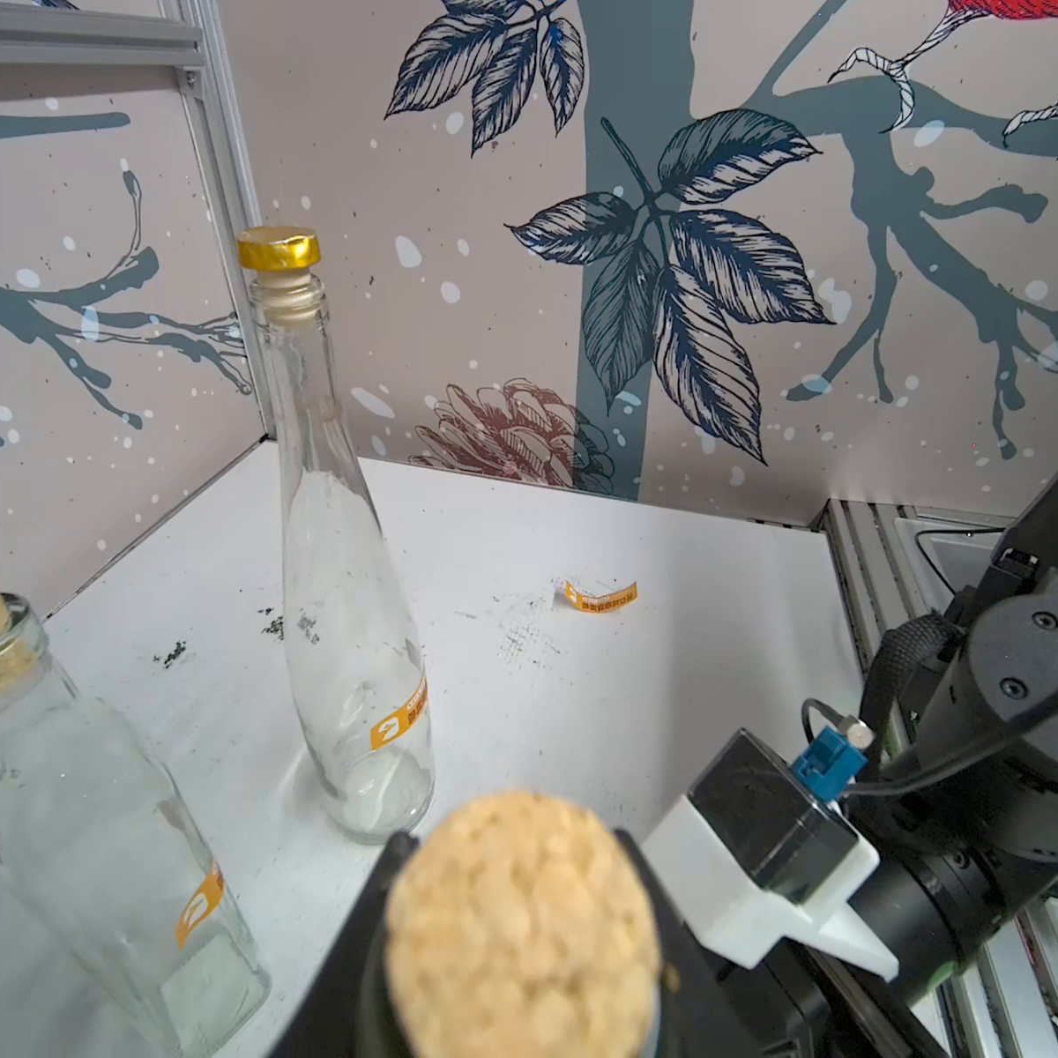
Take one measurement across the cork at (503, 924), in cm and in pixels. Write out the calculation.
Actual size ≈ 3.2 cm
Edge pixels: (385, 924), (654, 924)
Apparent size = 654 − 385 = 269 px
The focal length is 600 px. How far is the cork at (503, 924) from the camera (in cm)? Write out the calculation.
Distance = focal length × actual size / apparent size = 600 × 3.2 / 269 = 7.1 cm
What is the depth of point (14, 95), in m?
0.49
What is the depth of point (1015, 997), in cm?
32.3
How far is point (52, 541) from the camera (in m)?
0.58
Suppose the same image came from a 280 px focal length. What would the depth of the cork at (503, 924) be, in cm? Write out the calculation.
Distance = focal length × actual size / apparent size = 280 × 3.2 / 269 = 3.3 cm
